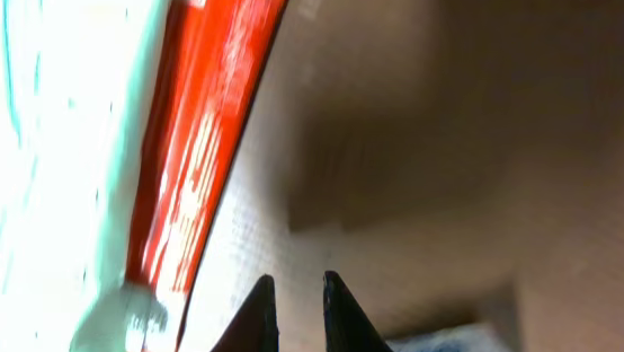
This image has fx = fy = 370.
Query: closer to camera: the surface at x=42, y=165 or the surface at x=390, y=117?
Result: the surface at x=42, y=165
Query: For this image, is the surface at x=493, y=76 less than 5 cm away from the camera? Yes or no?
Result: no
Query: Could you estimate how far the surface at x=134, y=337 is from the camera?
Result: approx. 11.4 cm
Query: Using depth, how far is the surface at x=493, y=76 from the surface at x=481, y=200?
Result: approx. 3.7 cm
